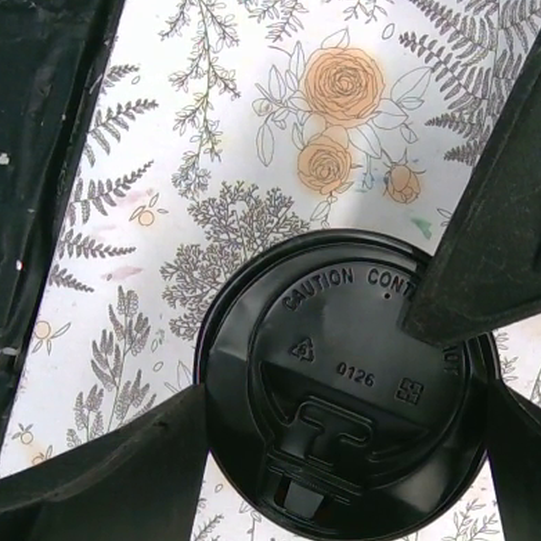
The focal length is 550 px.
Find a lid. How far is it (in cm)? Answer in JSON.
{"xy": [347, 422], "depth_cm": 14.2}
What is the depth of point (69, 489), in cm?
7.9
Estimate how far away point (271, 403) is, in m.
0.14
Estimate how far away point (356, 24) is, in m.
0.27
